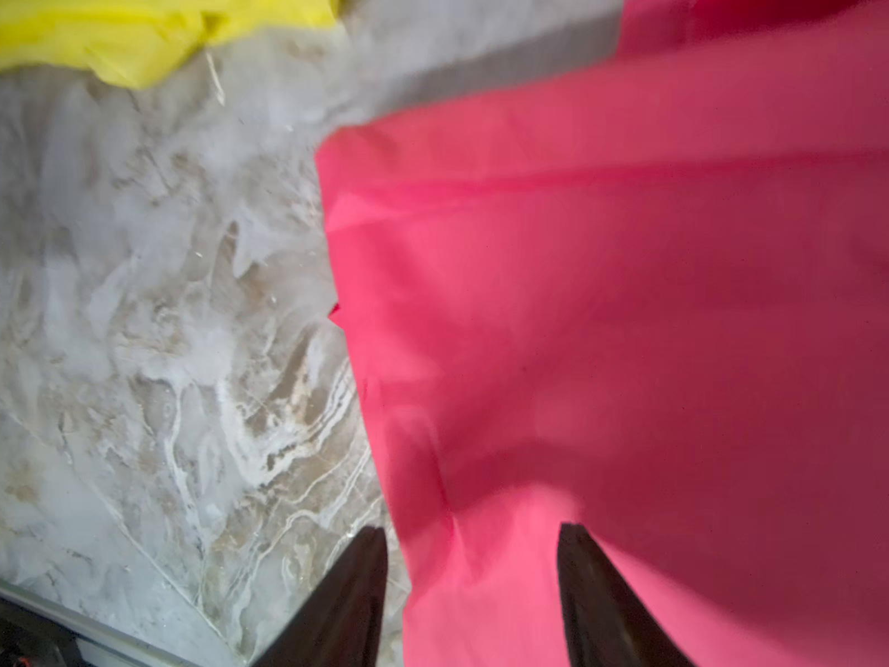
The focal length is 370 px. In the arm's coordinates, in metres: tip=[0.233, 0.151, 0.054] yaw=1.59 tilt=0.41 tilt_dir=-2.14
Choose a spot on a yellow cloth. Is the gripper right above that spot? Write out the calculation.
Yellow cloth: at (128, 40)
Spot straight below the gripper: (516, 455)
Gap right in the picture ≈ -0.129 m
Gap up in the picture ≈ 0.128 m
Picture right, in the arm's axes = (cos(yaw), sin(yaw)) = (cos(1.59), sin(1.59)) = (-0.019, 1.000)
Picture up, in the arm's axes = (-sin(yaw), cos(yaw)) = (-1.000, -0.019)
Move = gap right · picture right + gap up · picture up = -0.129 · (-0.019, 1.000) + 0.128 · (-1.000, -0.019) = (-0.126, -0.131) m
Target = tip + move = (0.233, 0.151) + (-0.126, -0.131) = (0.107, 0.020) m
Length of the move = √((-0.126)² + (-0.131)²) = 0.182 m
Lined up (within 0.02 m)? 0.182 ≥ 0.02, so no
